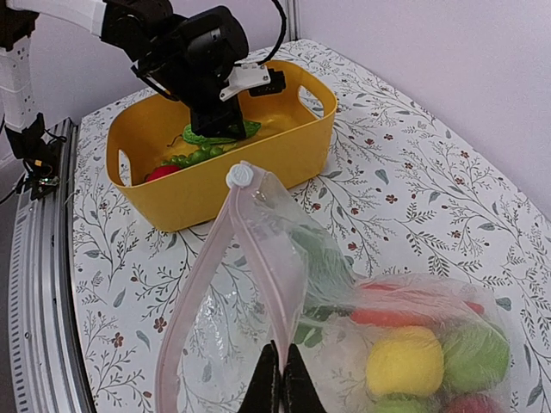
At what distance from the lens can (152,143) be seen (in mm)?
460

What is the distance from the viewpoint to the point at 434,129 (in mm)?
490

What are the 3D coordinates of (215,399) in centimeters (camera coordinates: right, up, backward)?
(-6.4, -20.6, -25.8)

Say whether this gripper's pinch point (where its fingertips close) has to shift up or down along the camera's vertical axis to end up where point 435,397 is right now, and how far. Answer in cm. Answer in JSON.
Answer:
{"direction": "down", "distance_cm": 13.0}

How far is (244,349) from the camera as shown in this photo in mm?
293

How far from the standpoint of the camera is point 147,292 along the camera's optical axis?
0.34 meters

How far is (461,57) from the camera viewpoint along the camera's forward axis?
1.314 ft

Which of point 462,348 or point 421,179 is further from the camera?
point 421,179

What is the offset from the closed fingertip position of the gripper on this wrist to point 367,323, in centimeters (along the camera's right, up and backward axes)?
(9.1, -6.9, -18.0)

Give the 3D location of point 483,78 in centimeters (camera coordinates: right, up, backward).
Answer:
(35.3, 21.5, -38.2)

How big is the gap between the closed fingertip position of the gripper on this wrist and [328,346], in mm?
203

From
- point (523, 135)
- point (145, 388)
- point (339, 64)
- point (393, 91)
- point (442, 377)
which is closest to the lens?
point (442, 377)

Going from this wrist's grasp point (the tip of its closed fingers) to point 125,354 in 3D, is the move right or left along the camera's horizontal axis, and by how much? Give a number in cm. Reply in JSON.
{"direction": "left", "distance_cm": 18.3}

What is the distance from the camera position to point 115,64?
0.65 meters

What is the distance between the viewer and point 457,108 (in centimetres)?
46.6

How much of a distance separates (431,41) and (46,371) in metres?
0.82

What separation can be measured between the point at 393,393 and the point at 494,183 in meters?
0.38

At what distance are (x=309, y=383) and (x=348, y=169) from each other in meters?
0.40

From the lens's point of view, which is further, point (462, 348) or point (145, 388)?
point (145, 388)

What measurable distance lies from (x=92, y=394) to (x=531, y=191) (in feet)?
2.36

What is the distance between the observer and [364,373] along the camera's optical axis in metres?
0.24

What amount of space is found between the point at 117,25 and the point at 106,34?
21 millimetres

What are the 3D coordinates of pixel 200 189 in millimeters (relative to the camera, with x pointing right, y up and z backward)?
(-89, 17, -333)

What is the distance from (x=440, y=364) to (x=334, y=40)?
0.77 metres

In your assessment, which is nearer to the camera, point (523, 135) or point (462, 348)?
point (462, 348)

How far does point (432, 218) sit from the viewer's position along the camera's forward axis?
37.2cm

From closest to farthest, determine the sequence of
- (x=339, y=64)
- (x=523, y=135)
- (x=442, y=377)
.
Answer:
(x=442, y=377)
(x=523, y=135)
(x=339, y=64)
